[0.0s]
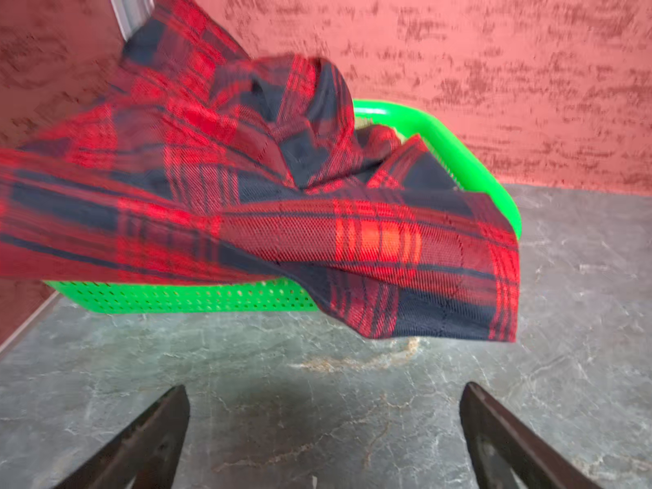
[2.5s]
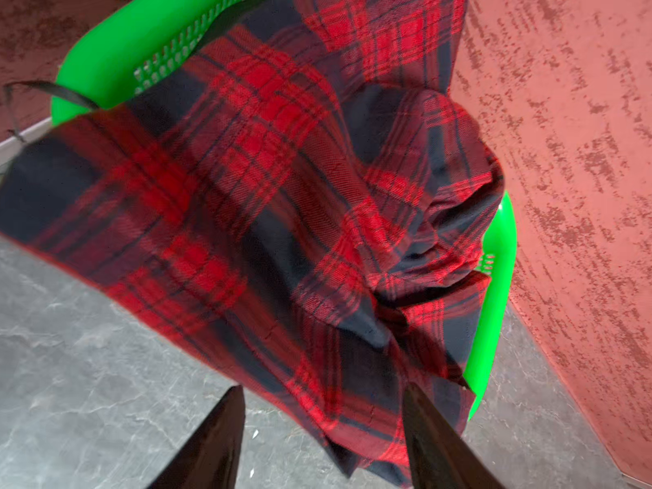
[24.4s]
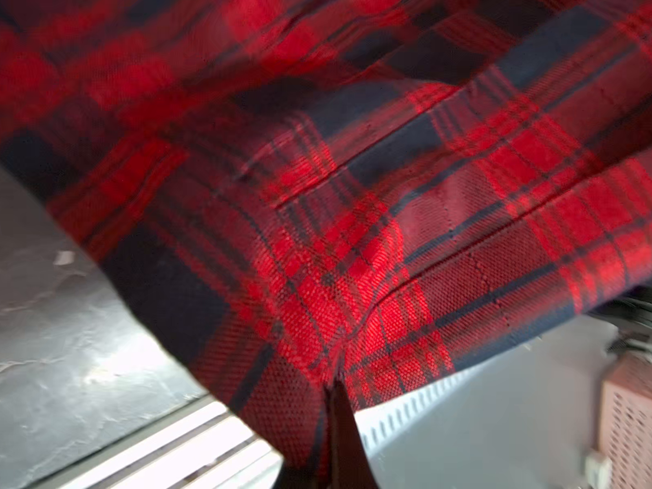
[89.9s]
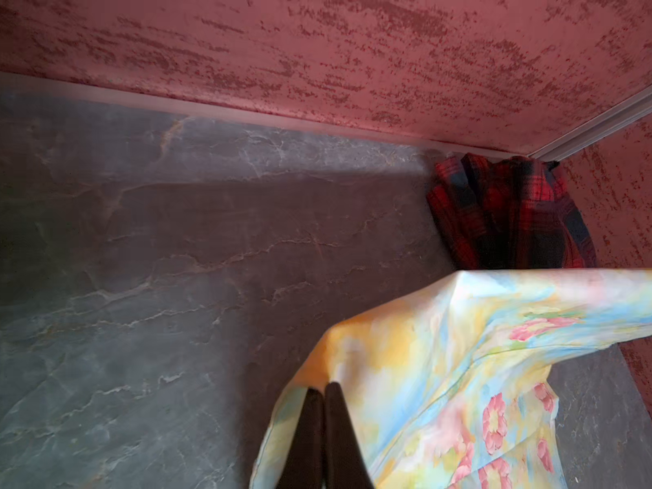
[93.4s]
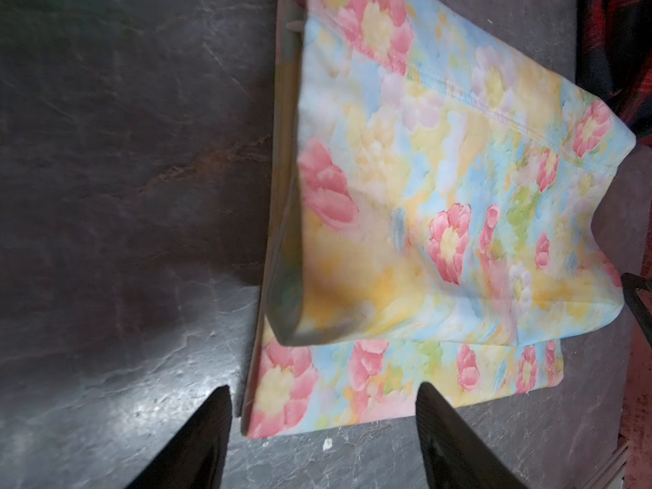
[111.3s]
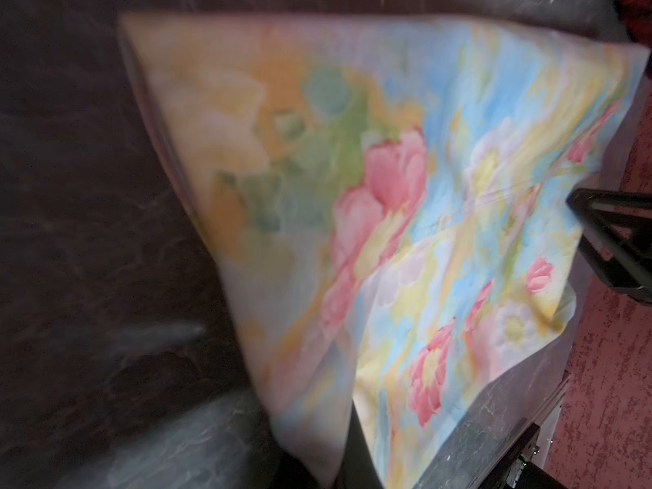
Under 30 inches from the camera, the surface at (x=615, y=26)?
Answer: yes
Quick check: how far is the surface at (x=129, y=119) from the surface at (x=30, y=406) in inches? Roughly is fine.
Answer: approx 3 inches
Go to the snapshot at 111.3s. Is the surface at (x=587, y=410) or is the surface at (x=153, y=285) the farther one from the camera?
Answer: The surface at (x=587, y=410) is further away.
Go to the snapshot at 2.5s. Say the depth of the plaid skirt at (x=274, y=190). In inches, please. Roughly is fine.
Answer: Depth: 6 inches.
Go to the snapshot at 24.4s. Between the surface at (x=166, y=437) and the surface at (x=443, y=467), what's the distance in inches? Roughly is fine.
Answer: I'd say 12 inches.
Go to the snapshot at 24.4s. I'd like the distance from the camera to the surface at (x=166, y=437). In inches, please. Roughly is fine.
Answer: Roughly 7 inches from the viewpoint.
